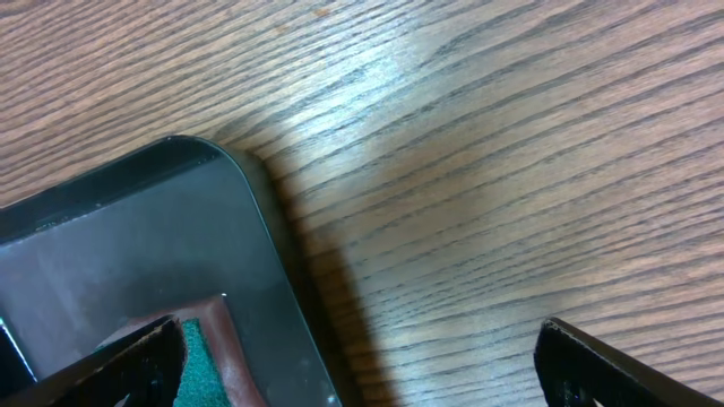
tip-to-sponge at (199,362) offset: left: 70 millimetres / down: 60 millimetres / forward: 44 millimetres
